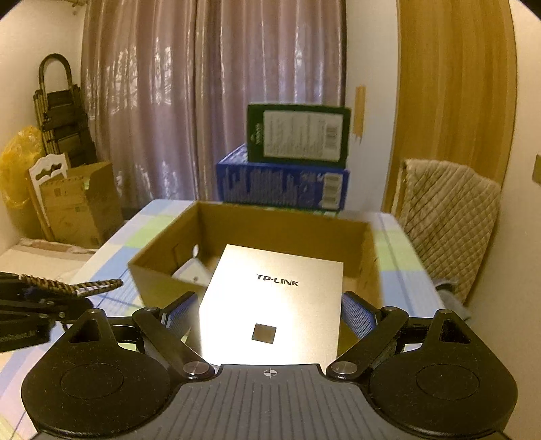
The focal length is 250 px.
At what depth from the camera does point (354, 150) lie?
107.0 cm

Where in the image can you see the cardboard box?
(159, 271)

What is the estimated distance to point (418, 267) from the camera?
511mm

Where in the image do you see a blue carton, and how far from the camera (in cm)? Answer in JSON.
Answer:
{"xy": [283, 184], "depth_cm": 52.0}

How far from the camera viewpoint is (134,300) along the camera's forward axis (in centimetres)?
42.3

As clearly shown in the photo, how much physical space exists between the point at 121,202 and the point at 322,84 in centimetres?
169.7

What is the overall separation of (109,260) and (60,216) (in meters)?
0.89

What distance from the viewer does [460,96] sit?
0.52 metres

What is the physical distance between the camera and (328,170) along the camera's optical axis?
488mm

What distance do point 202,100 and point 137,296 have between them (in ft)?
4.07

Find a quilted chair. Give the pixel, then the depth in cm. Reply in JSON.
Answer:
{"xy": [449, 220], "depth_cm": 65.1}

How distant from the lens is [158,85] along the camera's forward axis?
4.318ft

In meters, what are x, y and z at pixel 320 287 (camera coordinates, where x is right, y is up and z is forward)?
(0.029, -0.031, 0.144)

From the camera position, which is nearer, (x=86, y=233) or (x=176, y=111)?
(x=86, y=233)

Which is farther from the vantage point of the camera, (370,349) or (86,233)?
(86,233)

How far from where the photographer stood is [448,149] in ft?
1.99

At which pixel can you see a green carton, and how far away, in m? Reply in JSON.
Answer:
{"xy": [298, 135], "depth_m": 0.466}

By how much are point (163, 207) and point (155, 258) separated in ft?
1.45

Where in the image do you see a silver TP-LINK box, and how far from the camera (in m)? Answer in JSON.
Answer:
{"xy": [273, 304], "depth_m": 0.137}

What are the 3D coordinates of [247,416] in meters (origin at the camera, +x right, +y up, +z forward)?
(-0.005, -0.037, 0.042)

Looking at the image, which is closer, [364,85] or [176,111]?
[364,85]

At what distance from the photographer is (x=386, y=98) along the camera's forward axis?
2.112 ft
